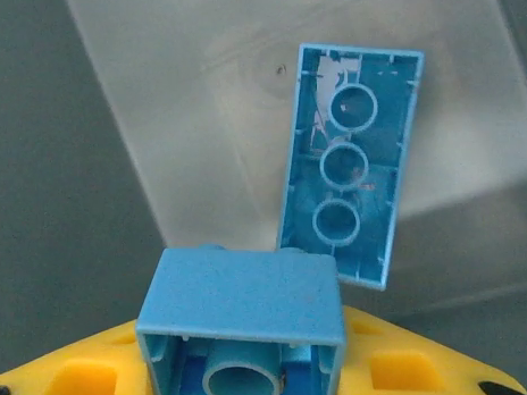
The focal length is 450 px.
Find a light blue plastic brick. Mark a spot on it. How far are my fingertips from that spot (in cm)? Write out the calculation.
Where the fingertips would meet: pixel (241, 335), depth ≈ 9.3 cm
Light blue plastic brick: pixel (241, 336), depth ≈ 6.2 cm
Forward = object depth − fingertip depth = 6.2 − 9.3 = -3.1 cm
Right of the fingertips ≈ 0.0 cm
Down from the fingertips ≈ -1.2 cm
Distance = √(forward² + right² + down²) = √((-3.1)² + 0.0² + (-1.2)²) = 3.3 cm
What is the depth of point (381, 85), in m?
0.115
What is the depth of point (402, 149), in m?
0.115
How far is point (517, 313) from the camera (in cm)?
13.7
